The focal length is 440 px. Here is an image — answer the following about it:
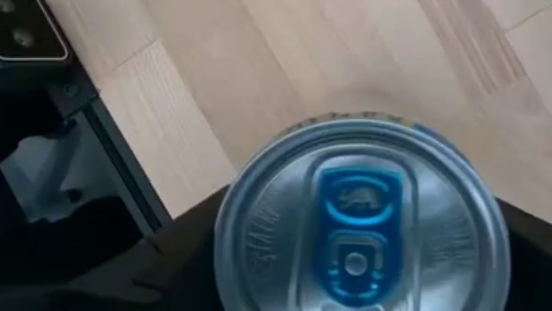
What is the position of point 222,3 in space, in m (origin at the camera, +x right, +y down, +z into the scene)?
(-0.026, -0.074, 0.209)

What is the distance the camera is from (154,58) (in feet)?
0.730

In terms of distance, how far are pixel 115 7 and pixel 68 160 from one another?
87 millimetres

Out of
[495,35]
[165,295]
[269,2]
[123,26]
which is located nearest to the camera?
[165,295]

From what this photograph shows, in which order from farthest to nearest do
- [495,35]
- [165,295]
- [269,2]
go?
[269,2], [495,35], [165,295]

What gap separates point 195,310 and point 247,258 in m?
0.012

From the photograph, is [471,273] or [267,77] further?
[267,77]

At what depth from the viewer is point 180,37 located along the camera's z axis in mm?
217

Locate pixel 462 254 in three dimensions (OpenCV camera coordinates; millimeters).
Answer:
(31, 17, 73)

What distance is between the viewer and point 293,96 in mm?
209

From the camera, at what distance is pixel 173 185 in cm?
23.3

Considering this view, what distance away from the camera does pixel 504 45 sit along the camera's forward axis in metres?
0.182

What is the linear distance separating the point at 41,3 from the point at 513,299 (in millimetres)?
241

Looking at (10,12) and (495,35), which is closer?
(495,35)

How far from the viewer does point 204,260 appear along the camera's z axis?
0.248 feet

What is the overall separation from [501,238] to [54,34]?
0.223 m

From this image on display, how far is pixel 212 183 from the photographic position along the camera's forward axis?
0.227 m

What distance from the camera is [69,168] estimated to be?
0.248m

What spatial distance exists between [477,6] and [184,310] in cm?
17.7

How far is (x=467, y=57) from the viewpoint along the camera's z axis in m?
0.187

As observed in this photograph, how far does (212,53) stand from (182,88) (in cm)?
2.4

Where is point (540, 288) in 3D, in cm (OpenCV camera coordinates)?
(4.2, 2.1, 6.8)

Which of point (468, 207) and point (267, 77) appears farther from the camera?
point (267, 77)
